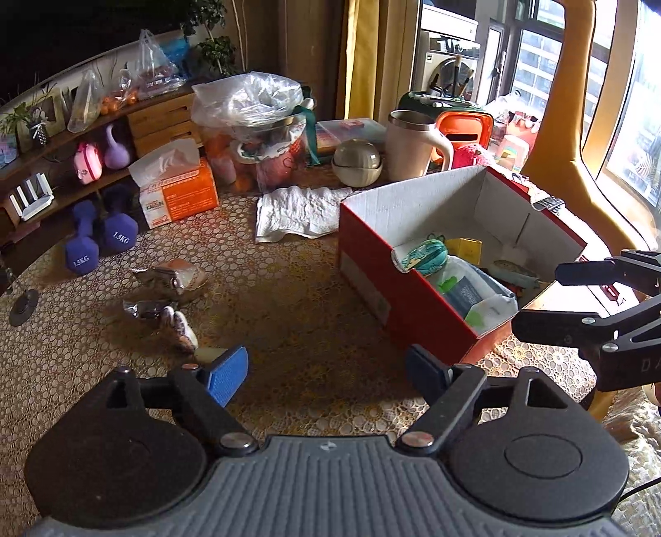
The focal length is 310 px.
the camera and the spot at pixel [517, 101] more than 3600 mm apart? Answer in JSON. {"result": false}
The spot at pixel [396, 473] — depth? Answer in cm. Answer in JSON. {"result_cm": 5.0}
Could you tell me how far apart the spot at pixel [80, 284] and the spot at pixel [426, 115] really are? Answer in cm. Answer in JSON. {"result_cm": 68.0}
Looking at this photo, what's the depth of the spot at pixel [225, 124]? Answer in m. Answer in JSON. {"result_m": 0.408}
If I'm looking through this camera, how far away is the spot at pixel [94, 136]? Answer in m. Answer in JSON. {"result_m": 1.168}
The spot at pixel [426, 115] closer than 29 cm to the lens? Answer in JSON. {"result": false}
